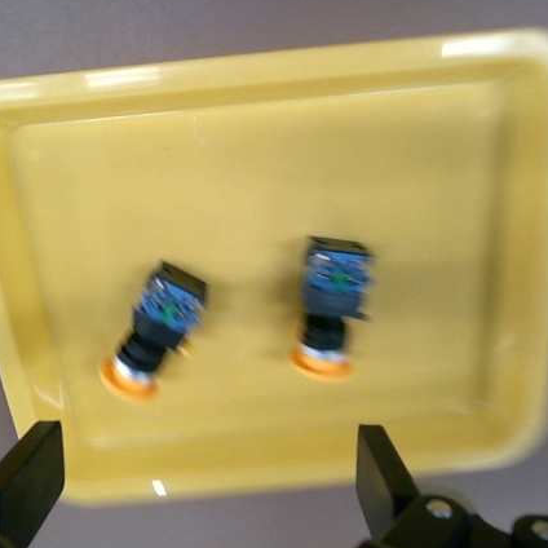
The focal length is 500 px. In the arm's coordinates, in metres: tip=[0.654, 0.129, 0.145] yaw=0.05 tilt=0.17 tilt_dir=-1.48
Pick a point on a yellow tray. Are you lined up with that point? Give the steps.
Yellow tray: pixel (259, 109)
Spot straight below the gripper: (226, 280)
Offset right in the picture ≈ 0.020 m
Offset up in the picture ≈ 0.101 m
Picture right, in the arm's axes = (cos(yaw), sin(yaw)) = (cos(0.05), sin(0.05)) = (0.999, 0.050)
Picture up, in the arm's axes = (-sin(yaw), cos(yaw)) = (-0.050, 0.999)
Move = offset right × picture right + offset up × picture up = 0.020 × (0.999, 0.050) + 0.101 × (-0.050, 0.999) = (0.015, 0.102) m
Goal = tip + move = (0.654, 0.129) + (0.015, 0.102) = (0.669, 0.231) m
Distance to move = √(0.015² + 0.102²) = 0.103 m
Lined up (within 0.02 m)? 0.103 ≥ 0.02, so no
